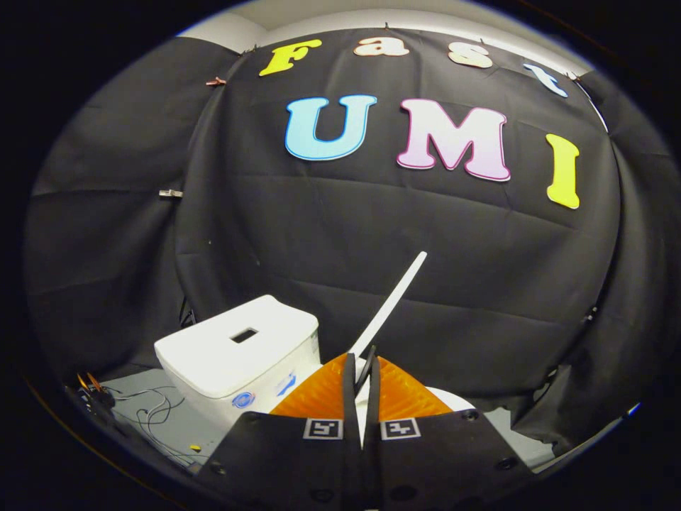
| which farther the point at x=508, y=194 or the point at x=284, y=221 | The point at x=284, y=221. |
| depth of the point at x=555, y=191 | 50.5 cm. |
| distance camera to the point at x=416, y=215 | 68.5 cm. |
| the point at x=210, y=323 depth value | 40.9 cm. |
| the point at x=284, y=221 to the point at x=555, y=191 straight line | 98.8 cm. |
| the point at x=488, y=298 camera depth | 64.8 cm. |
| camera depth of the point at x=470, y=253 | 64.8 cm. |
